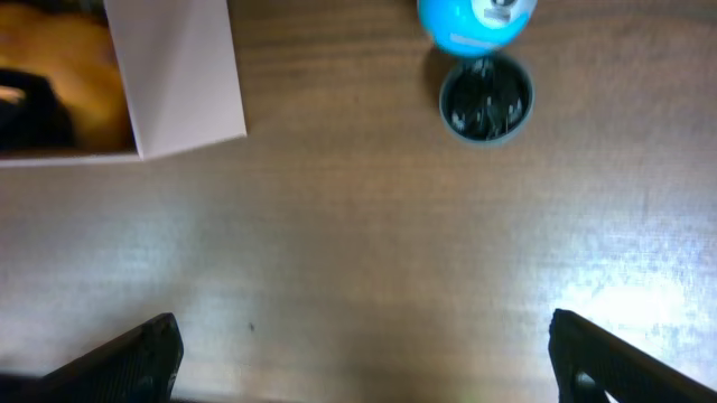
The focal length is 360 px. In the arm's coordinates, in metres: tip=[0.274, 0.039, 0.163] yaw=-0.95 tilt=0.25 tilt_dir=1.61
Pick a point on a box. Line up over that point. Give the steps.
Box: at (170, 33)
Spot straight below the gripper: (409, 180)
Error right in the picture ≈ -0.132 m
Error up in the picture ≈ 0.093 m
Picture right, in the arm's axes = (cos(yaw), sin(yaw)) = (cos(-0.95), sin(-0.95)) = (0.582, -0.813)
Picture up, in the arm's axes = (-sin(yaw), cos(yaw)) = (0.813, 0.582)
Move = error right × picture right + error up × picture up = -0.132 × (0.582, -0.813) + 0.093 × (0.813, 0.582) = (-0.001, 0.161) m
Goal = tip + move = (0.274, 0.039) + (-0.001, 0.161) = (0.273, 0.200) m
Distance to move = √((-0.001)² + 0.161²) = 0.161 m
Lined up before the move (within 0.02 m)? 0.161 ≥ 0.02, so no
